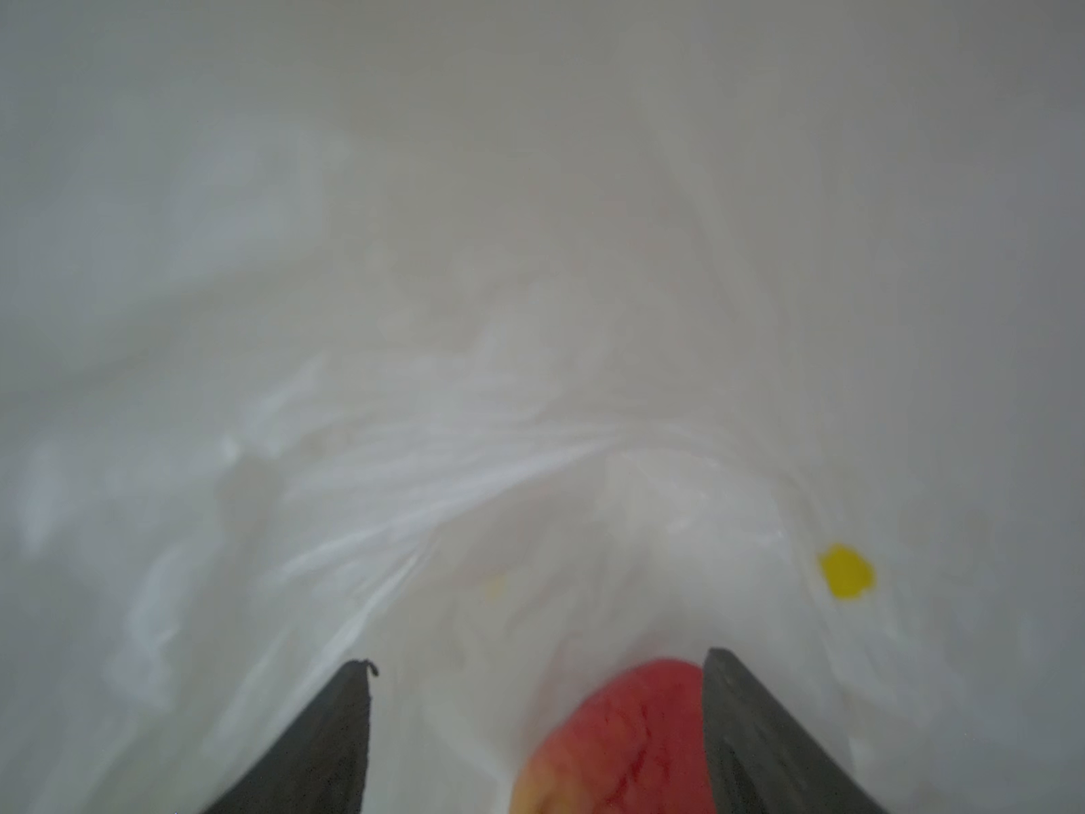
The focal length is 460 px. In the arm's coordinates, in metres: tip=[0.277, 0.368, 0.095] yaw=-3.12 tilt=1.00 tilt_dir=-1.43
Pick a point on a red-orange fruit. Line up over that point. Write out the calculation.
Red-orange fruit: pixel (620, 739)
Going straight down, the gripper lands at: (540, 689)
Error right in the picture: about 0.026 m
Error up in the picture: about -0.014 m
Picture right, in the arm's axes = (cos(yaw), sin(yaw)) = (cos(-3.12), sin(-3.12)) = (-1.000, -0.022)
Picture up, in the arm's axes = (-sin(yaw), cos(yaw)) = (0.022, -1.000)
Move = error right * picture right + error up * picture up = 0.026 * (-1.000, -0.022) + (-0.014) * (0.022, -1.000) = (-0.026, 0.013) m
New position = tip + move = (0.277, 0.368) + (-0.026, 0.013) = (0.251, 0.381) m
Length of the move = sqrt((-0.026)^2 + 0.013^2) = 0.029 m
Lined up before the move (within 0.02 m)? 0.029 >= 0.02, so no
